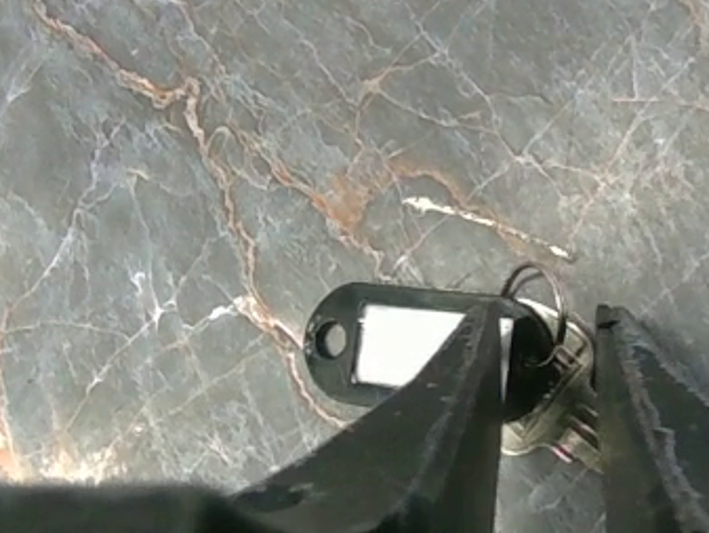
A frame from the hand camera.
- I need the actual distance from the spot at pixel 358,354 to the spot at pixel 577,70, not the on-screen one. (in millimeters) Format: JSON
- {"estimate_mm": 64}
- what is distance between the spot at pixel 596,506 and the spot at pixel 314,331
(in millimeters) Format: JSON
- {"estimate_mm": 61}
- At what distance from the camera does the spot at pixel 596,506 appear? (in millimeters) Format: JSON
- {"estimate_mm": 147}
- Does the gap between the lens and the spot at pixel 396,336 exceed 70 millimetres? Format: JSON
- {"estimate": true}
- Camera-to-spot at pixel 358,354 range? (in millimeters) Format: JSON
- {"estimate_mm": 167}
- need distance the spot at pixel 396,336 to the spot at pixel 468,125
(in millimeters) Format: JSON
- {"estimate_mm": 40}
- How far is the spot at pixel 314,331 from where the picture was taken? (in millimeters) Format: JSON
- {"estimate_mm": 175}
